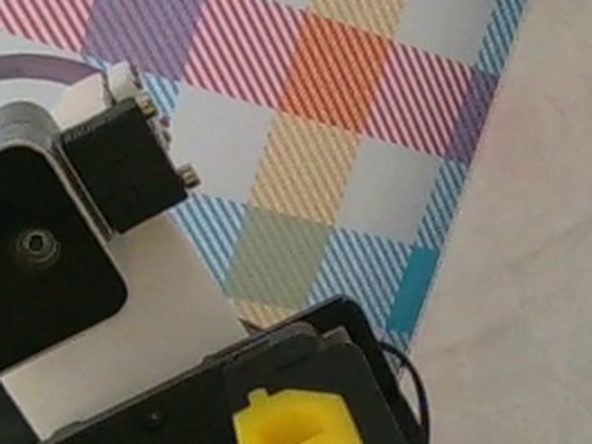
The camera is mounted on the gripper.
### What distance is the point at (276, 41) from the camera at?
Looks like 0.760 m.

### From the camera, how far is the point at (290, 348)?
Approximately 0.166 m.

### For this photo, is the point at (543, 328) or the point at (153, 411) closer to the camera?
The point at (153, 411).

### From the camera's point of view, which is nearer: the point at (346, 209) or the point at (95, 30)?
The point at (95, 30) is closest.

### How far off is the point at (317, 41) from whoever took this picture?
0.772 m, roughly.

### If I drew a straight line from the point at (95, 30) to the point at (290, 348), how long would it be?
Somewhere around 0.592 m.

